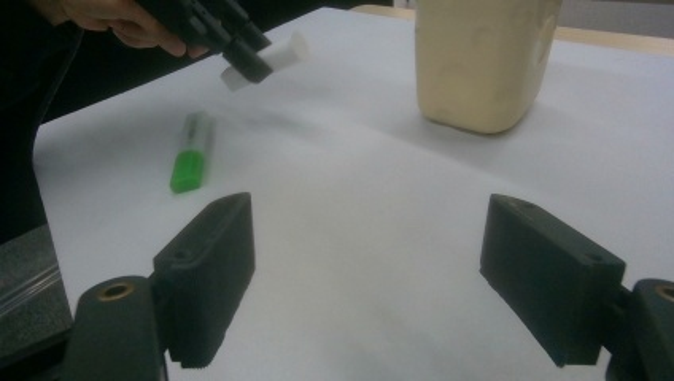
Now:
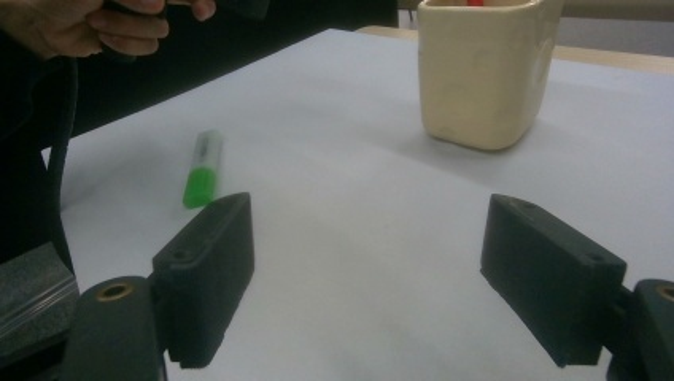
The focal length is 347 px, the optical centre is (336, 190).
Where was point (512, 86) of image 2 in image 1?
[512, 66]
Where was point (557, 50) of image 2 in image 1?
[558, 30]
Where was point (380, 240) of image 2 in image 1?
[374, 226]
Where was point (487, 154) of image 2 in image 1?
[484, 138]
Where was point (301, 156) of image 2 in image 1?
[293, 139]
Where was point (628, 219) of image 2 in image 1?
[627, 205]
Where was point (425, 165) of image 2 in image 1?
[420, 149]
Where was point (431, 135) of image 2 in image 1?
[427, 117]
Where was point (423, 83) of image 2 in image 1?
[420, 63]
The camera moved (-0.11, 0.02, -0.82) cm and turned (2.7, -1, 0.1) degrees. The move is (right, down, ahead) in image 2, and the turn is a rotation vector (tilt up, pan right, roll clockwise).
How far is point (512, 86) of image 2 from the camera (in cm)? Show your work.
Match in image 1: (512, 66)
Lens distortion: small
Corrected for the turn = (512, 66) rotated by (-2.7, 1, -0.1) degrees = (517, 83)
Shift in x = 517 − 512 = 5 px, too small to triangulate
Depth by eye ≈ 24.1 cm
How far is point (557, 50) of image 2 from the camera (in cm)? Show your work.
Match in image 1: (558, 30)
Lens distortion: small
Corrected for the turn = (558, 30) rotated by (-2.7, 1, -0.1) degrees = (562, 47)
Shift in x = 562 − 557 = 5 px, too small to triangulate
Depth by eye ≈ 45.7 cm
